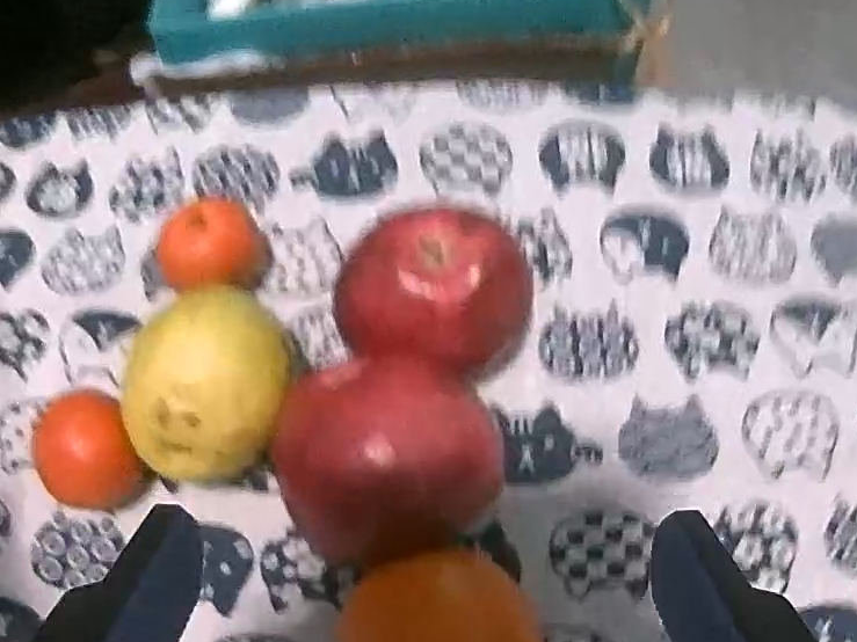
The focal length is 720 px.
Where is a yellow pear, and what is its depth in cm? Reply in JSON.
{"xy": [207, 367], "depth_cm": 22.4}
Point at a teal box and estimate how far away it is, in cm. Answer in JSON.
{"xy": [580, 7], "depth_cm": 43.9}
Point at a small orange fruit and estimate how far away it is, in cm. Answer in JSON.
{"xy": [438, 635], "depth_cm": 18.2}
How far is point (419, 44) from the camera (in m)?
0.46
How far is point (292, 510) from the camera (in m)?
0.21
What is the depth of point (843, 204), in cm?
30.0
